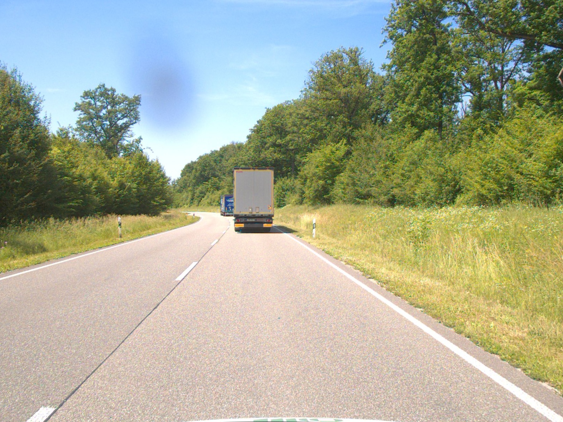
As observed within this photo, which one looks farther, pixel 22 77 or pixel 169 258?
pixel 22 77

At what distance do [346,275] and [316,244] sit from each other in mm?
11156

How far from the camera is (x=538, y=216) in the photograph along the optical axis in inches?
645

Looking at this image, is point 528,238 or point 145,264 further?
point 145,264

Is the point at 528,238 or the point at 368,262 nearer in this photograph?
the point at 528,238

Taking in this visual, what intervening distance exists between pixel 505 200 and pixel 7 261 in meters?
17.1

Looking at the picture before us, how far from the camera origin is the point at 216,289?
10.7 meters

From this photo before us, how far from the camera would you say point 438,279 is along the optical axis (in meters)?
12.8

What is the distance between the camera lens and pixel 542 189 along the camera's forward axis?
60.8 feet

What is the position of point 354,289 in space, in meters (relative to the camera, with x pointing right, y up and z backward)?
(1.41, -1.45, -11.09)

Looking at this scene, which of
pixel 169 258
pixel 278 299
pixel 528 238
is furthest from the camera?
pixel 169 258

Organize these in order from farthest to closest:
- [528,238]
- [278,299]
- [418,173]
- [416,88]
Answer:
[416,88], [418,173], [528,238], [278,299]

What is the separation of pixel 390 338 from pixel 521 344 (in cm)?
150

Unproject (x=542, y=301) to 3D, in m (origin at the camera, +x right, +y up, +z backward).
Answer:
(4.27, -1.41, -9.41)

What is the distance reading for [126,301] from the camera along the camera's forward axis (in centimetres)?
921

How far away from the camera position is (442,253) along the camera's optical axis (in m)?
16.3

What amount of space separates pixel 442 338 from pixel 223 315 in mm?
3047

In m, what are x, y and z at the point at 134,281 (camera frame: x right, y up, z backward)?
(-3.09, -1.41, -11.89)

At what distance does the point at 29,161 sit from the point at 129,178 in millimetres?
31518

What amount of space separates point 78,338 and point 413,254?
12.7 m

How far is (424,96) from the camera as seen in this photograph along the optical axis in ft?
192

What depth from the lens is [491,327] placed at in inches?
296

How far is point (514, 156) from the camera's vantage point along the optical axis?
70.5 feet
